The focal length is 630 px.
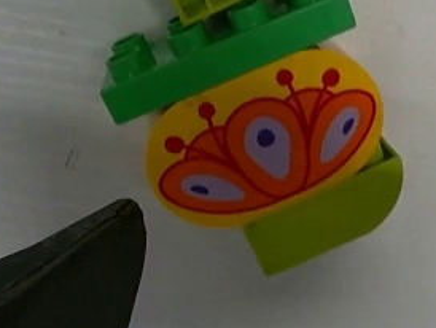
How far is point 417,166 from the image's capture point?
0.662 ft

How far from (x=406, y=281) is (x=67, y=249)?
0.143 meters

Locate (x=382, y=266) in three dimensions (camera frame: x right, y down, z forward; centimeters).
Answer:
(5.8, 3.6, 21.7)

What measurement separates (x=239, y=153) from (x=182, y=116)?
1.7cm

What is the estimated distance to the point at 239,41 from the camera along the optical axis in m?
0.149

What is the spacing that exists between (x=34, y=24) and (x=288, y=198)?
0.083 meters

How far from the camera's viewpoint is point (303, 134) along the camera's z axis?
0.160 metres

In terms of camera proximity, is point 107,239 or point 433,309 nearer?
point 107,239

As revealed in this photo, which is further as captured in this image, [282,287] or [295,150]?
[282,287]

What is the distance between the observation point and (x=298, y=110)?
15.7cm

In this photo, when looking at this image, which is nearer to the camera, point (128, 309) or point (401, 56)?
point (128, 309)

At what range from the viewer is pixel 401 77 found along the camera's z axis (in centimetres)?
18.9

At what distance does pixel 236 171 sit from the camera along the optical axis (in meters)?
0.163

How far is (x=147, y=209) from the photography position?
0.201m

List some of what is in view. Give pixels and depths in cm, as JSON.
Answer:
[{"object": "green brick", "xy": [229, 55], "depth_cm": 15.1}, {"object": "lime brick", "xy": [333, 214], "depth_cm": 17.0}]

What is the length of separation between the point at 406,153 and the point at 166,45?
86 mm

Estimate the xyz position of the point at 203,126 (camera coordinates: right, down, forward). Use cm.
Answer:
(-0.3, -0.9, 15.8)

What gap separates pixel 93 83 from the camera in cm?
18.4
